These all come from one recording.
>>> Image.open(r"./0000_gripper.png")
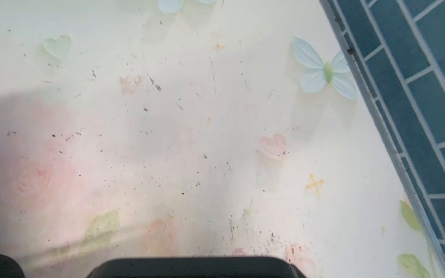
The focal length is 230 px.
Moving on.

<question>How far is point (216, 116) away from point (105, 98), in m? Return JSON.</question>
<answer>{"answer_m": 0.140}</answer>
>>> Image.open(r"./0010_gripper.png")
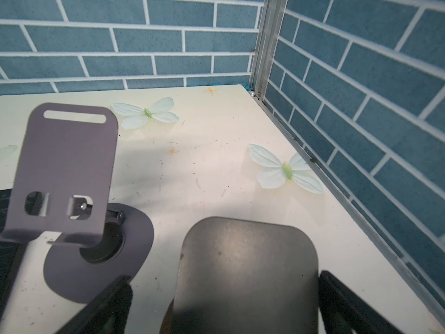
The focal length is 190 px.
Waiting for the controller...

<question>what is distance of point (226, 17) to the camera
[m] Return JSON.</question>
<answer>{"answer_m": 0.376}</answer>
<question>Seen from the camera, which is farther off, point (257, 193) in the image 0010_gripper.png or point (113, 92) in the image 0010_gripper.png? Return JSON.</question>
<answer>{"answer": "point (113, 92) in the image 0010_gripper.png"}</answer>
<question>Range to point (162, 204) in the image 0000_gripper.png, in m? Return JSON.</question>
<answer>{"answer_m": 0.245}</answer>
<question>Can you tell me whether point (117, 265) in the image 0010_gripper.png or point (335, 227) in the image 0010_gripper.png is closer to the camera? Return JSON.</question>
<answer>{"answer": "point (117, 265) in the image 0010_gripper.png"}</answer>
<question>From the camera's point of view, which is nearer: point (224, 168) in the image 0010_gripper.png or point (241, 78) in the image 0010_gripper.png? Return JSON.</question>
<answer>{"answer": "point (224, 168) in the image 0010_gripper.png"}</answer>
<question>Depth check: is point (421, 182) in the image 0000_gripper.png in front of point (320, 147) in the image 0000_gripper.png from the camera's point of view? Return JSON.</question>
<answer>{"answer": false}</answer>
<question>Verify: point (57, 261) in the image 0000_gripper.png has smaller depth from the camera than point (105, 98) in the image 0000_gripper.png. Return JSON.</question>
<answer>{"answer": true}</answer>
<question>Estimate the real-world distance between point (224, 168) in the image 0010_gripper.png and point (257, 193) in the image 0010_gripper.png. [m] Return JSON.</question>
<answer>{"answer_m": 0.053}</answer>
